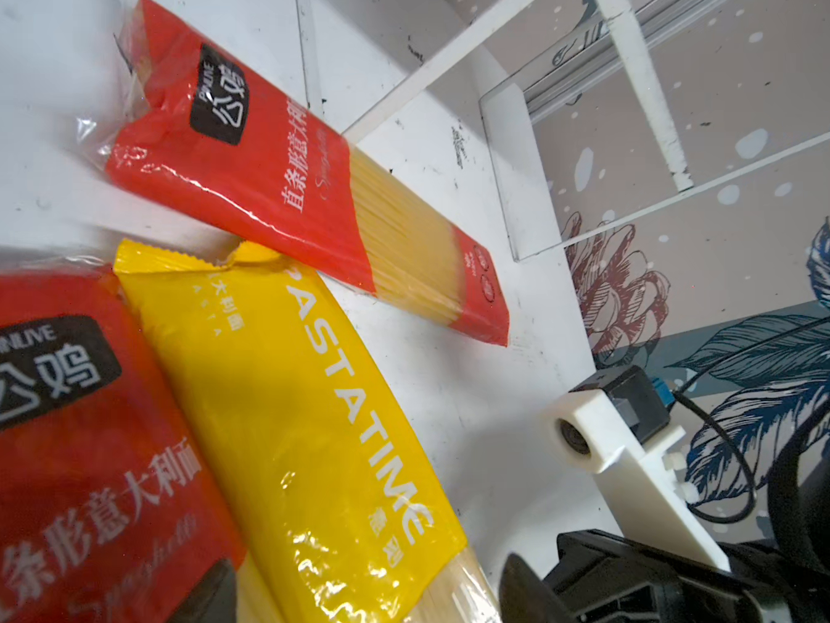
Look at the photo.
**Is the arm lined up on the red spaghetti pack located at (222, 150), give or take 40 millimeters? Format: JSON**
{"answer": false}

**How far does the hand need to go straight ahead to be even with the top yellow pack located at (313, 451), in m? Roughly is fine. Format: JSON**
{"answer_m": 0.06}

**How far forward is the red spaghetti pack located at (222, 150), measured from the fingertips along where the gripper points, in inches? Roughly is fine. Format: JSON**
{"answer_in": 5}

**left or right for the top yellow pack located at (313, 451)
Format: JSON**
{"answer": "left"}

